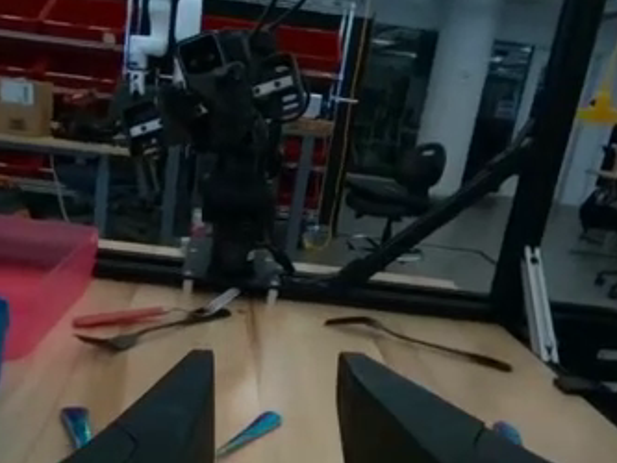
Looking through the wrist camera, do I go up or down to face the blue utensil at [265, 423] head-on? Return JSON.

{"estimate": "down"}

